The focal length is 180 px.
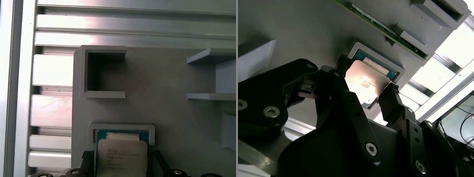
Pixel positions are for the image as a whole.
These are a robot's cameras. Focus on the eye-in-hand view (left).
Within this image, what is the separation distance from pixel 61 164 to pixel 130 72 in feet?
0.368

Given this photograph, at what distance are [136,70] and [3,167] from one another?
0.530 feet

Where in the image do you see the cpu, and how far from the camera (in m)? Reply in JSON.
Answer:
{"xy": [121, 161], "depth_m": 0.150}

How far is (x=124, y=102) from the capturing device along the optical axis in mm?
166

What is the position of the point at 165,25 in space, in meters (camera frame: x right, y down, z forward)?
(0.048, -0.063, 0.177)

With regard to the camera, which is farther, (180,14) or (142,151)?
(180,14)

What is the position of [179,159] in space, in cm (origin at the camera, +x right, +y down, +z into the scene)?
(5.8, 6.6, 16.7)

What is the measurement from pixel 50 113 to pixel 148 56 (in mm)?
109

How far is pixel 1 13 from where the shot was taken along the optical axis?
0.170m

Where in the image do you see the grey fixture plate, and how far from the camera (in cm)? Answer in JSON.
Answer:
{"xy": [170, 126], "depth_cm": 16.7}

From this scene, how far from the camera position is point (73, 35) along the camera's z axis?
0.570ft

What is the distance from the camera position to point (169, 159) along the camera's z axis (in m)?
0.166

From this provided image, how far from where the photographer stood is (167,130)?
0.548ft

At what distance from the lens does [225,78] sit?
0.154 m

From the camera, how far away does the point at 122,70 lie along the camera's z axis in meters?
0.167

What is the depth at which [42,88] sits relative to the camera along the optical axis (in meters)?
0.175

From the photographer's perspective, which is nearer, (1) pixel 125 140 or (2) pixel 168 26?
(1) pixel 125 140

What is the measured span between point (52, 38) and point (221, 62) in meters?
0.159
